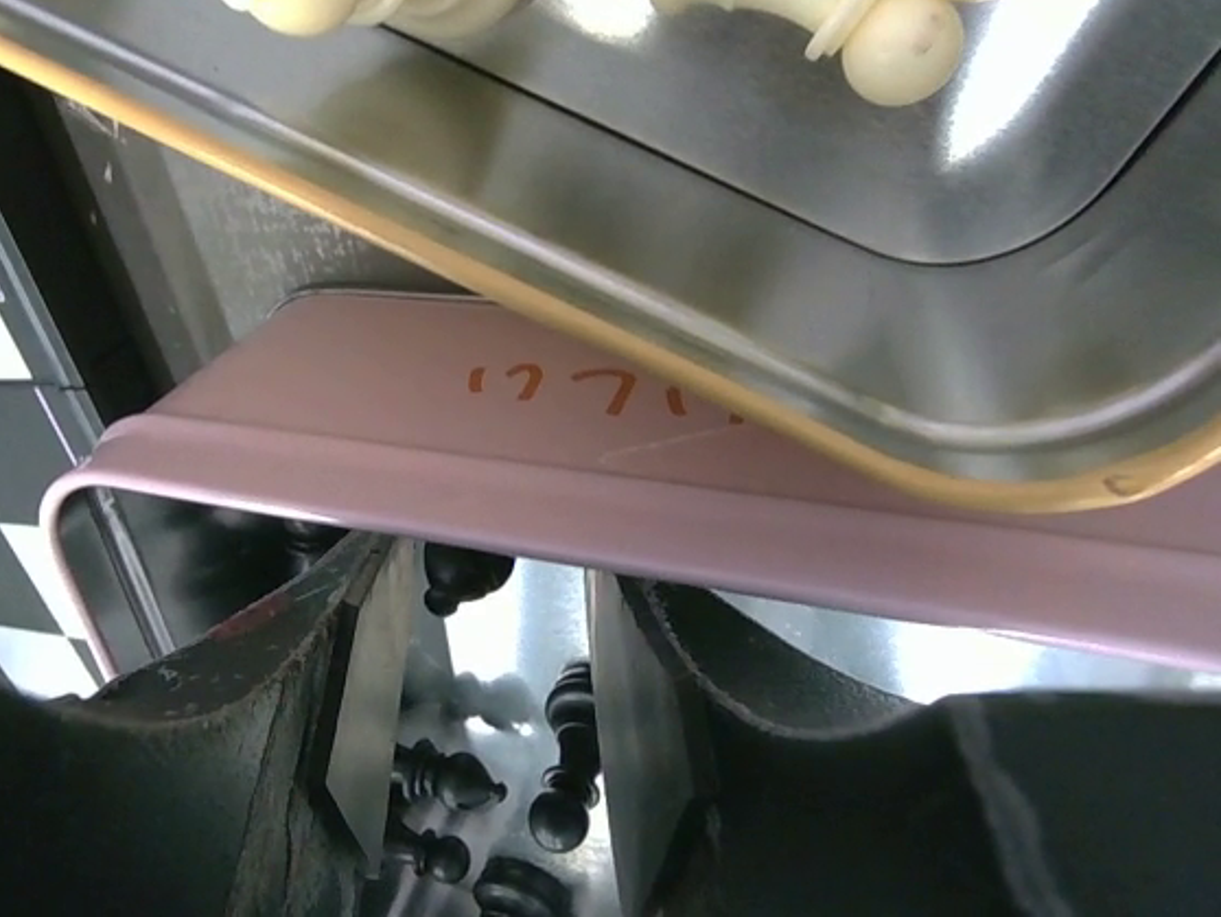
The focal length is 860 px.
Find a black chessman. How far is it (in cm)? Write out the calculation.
Pixel: (572, 791)
Opposite edges: (556, 853), (585, 662)
Apparent span = √((585 - 556)² + (853 - 662)²) = 193 px
Real span ≈ 3.5 cm
Depth = focal length × real span / apparent span = 860 × 3.5 / 193 = 15.6 cm
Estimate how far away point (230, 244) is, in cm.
15.4
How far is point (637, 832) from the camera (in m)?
0.090
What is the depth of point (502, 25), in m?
0.117
